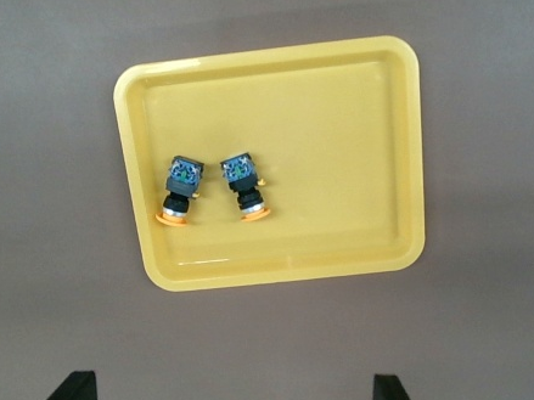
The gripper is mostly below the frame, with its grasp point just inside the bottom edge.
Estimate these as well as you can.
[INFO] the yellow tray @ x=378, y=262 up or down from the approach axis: down
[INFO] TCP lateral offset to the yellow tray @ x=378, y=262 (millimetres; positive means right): 141
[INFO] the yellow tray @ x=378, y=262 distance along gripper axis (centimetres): 39.1
